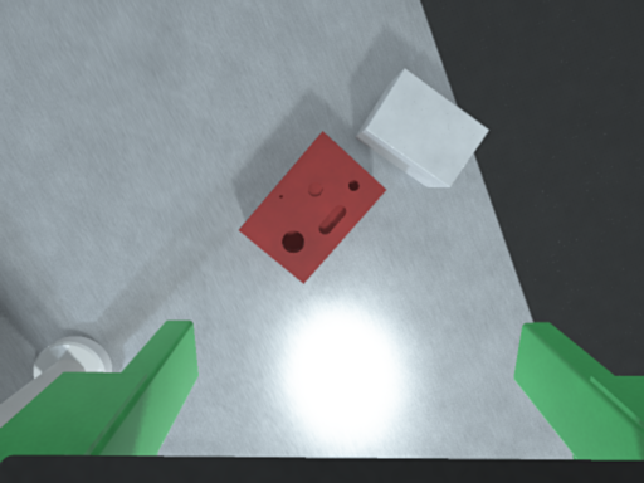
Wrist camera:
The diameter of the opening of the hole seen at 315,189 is 1.6 cm.
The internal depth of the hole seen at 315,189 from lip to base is 0.3 cm.
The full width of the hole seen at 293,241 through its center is 2.6 cm.
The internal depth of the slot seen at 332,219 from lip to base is 0.9 cm.
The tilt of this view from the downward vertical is 10 deg.
